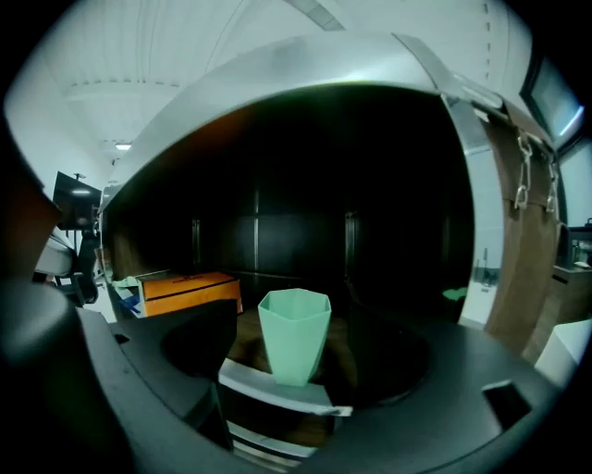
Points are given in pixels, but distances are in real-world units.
- Please determine how far apart pixel (x=299, y=111) and pixel (x=184, y=282) are.
- 266 mm.
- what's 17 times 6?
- 17 times 6 is 102.
- At what distance from the camera does the point at (x=245, y=345) appear?
- 163 mm.
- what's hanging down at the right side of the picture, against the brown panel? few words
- metal chain links
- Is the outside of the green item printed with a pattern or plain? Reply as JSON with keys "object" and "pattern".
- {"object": "green item", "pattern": "plain"}
- Estimate, in the real 3D scene, the distance from the point at (x=245, y=345) to the upright green cup at (x=294, y=325).
- 156 mm.
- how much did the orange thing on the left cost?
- Can't tell, the photo doesn't show what it cost.
